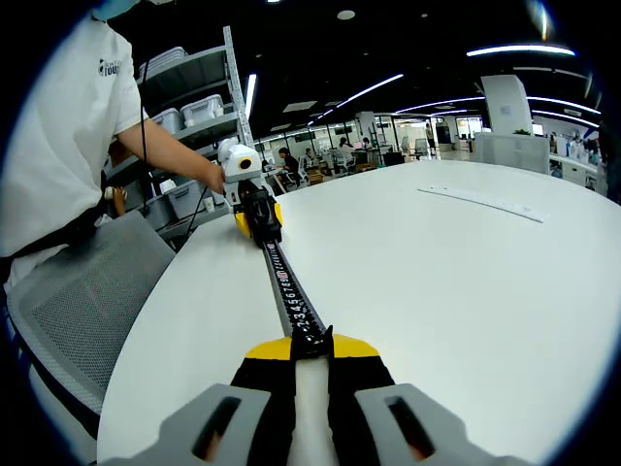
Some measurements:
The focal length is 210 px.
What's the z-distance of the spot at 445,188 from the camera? 38.9 cm
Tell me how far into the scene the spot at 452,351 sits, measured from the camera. 9.2 cm
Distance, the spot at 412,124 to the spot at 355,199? 649.7 cm
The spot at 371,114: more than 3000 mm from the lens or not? yes
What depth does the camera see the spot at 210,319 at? 17.7 cm
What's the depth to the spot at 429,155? 472.9 cm
